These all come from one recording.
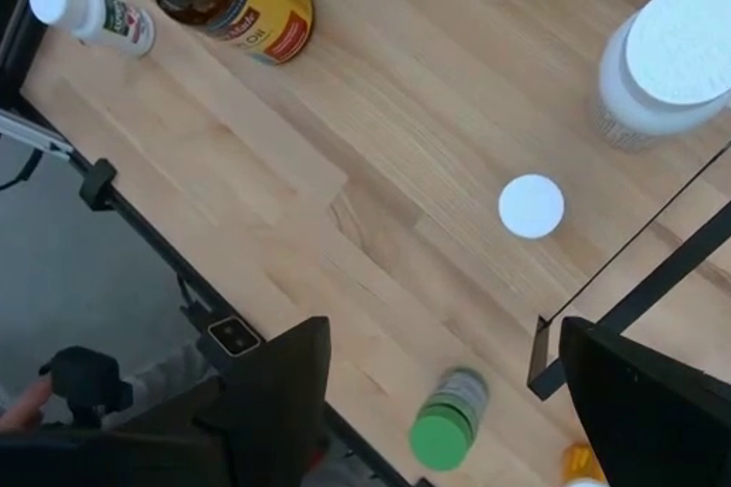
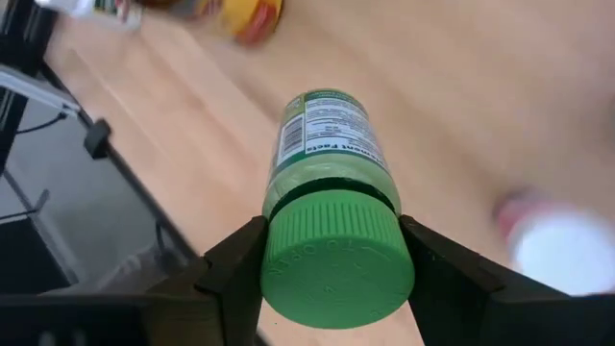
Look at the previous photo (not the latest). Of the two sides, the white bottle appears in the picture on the left.
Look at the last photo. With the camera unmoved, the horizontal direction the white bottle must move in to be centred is left.
